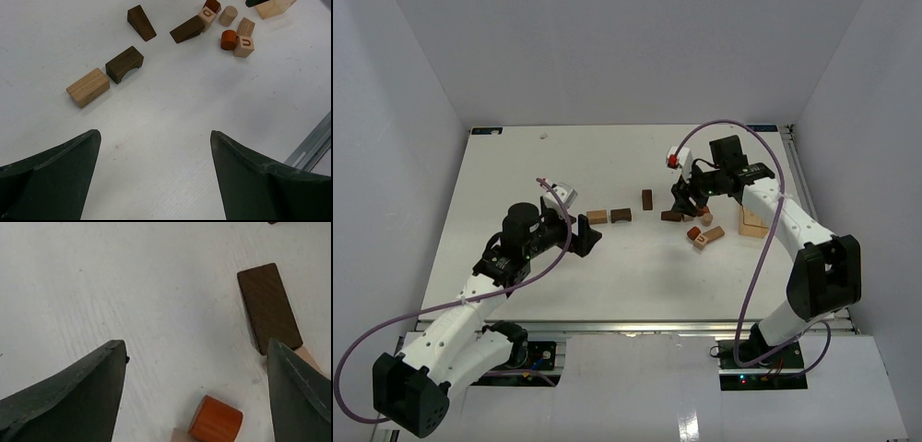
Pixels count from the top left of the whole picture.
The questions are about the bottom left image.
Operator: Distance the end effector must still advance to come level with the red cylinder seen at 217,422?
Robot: 2.9 cm or so.
